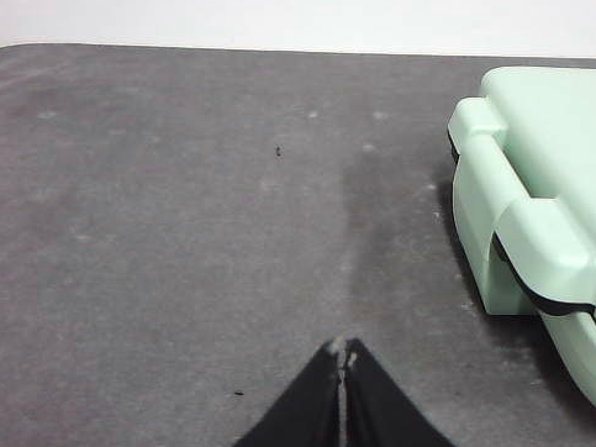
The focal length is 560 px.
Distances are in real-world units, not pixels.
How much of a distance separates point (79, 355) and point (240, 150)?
0.227m

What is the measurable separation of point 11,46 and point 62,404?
0.565 metres

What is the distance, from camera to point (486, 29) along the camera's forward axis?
0.669 m

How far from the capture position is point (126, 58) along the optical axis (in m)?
0.649

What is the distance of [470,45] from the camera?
2.232 feet

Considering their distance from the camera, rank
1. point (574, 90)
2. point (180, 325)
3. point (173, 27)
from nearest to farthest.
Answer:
point (180, 325), point (574, 90), point (173, 27)

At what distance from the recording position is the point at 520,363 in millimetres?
268

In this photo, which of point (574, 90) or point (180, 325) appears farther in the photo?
point (574, 90)

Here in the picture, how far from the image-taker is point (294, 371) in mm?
266

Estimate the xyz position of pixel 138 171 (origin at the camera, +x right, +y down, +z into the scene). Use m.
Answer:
(-0.118, -0.039, 0.428)

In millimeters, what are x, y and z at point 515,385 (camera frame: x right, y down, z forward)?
(102, 76, 256)

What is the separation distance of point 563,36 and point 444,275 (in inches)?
19.59

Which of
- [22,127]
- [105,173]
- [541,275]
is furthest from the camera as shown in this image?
[22,127]

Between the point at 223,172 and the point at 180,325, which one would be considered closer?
the point at 180,325

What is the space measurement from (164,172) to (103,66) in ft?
0.862

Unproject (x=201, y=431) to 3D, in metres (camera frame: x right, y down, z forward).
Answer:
(-0.040, 0.088, 0.240)

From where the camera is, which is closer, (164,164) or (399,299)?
(399,299)

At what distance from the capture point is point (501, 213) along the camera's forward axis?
0.255 meters

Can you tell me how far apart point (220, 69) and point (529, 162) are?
42.5 centimetres

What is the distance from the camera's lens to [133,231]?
14.27 inches

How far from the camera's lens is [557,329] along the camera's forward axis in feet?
0.776

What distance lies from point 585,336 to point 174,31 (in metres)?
0.598

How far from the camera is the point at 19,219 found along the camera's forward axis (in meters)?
0.375
